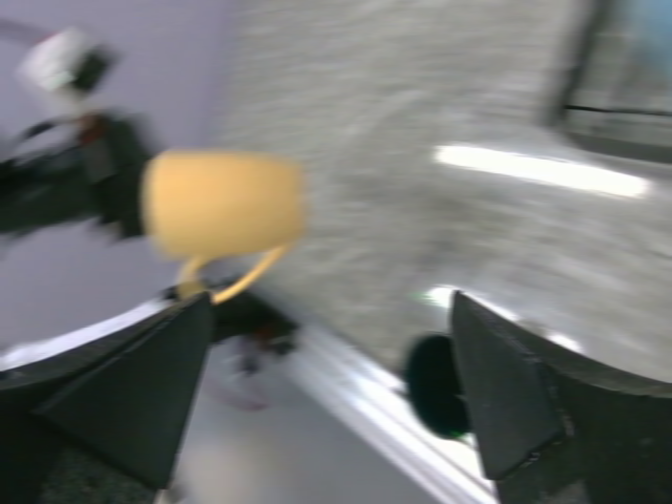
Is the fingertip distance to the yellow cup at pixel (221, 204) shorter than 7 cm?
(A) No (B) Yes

A

